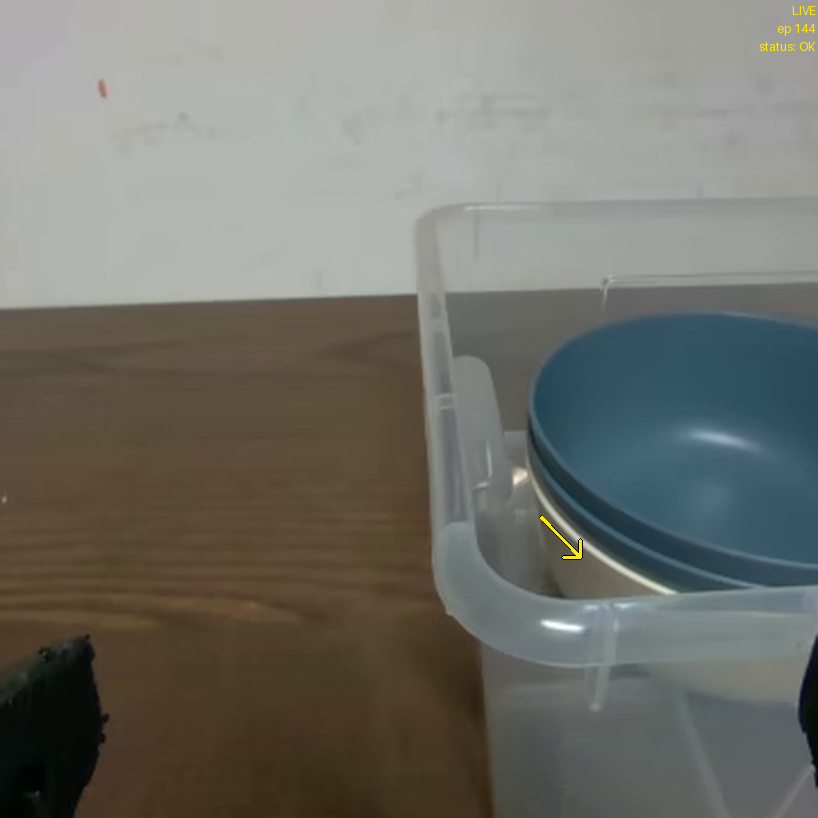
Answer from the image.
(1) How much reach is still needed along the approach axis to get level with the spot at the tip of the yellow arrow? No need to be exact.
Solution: 5 in
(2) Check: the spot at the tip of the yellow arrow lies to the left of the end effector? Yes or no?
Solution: no
